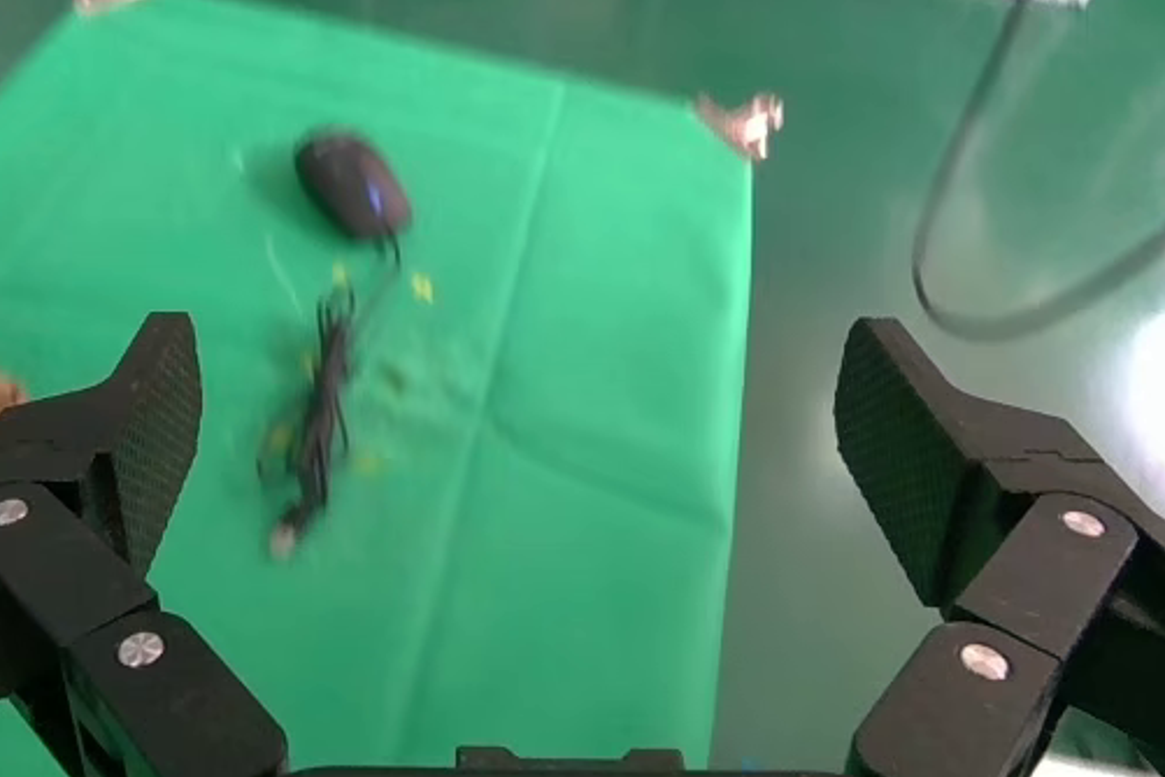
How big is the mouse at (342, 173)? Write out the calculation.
True span ~ 9.8 cm
Endpoints: (306, 137), (400, 231)
Span in the image = sqrt((400 - 306)**2 + (231 - 137)**2) = 133 px
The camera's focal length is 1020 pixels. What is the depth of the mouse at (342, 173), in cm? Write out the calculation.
Distance from the camera = focal length * true span / span in the image = 1020 * 9.8 / 133 = 75.2 cm
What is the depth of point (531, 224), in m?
0.766
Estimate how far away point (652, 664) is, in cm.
54.3
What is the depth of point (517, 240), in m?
0.754
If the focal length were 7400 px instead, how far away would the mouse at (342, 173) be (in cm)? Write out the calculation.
Distance from the camera = focal length * true span / span in the image = 7400 * 9.8 / 133 = 545.3 cm
